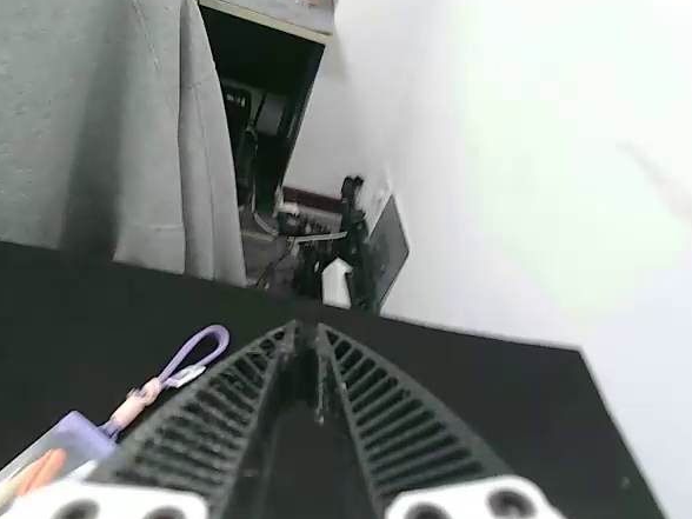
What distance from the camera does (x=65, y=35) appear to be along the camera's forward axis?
23.78 inches

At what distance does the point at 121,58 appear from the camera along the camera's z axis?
0.658 metres

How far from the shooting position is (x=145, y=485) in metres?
0.081

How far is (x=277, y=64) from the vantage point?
1.675m

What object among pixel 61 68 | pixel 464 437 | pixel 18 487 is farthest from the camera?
pixel 61 68

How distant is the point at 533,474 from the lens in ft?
1.683

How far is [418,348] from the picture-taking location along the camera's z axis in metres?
0.588

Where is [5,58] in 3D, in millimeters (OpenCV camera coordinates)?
(-372, -220, 585)

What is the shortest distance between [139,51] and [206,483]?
687 mm

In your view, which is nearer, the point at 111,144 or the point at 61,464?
the point at 61,464

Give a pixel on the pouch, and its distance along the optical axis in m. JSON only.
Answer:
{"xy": [33, 464], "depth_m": 0.398}

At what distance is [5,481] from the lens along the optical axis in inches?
15.11

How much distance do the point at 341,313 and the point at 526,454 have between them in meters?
0.236

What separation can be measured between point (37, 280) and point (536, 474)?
509mm

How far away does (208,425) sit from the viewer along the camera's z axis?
9.4 cm

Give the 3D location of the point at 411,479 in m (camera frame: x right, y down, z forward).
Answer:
(0.010, 0.035, 0.084)

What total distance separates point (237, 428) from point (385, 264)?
133.0cm

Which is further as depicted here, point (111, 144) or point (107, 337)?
point (111, 144)
